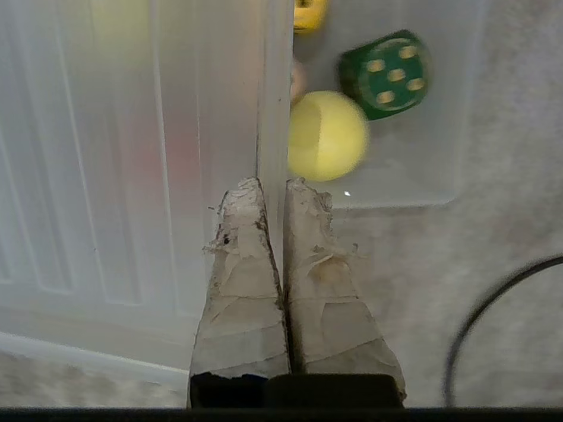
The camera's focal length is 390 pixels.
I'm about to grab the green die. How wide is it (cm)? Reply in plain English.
The green die: about 6.4 cm.

